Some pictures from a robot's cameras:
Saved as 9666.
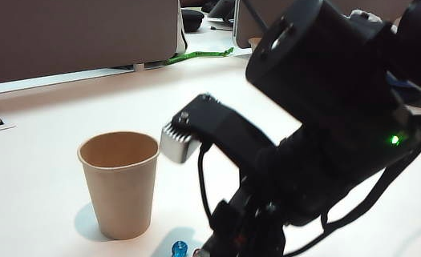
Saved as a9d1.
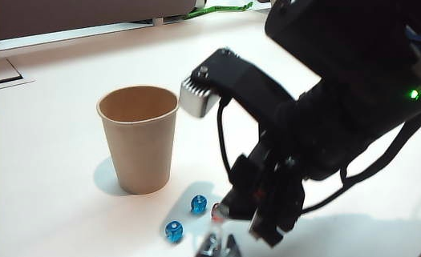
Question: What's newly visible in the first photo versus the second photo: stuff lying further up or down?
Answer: Up.

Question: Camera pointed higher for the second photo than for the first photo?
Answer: No.

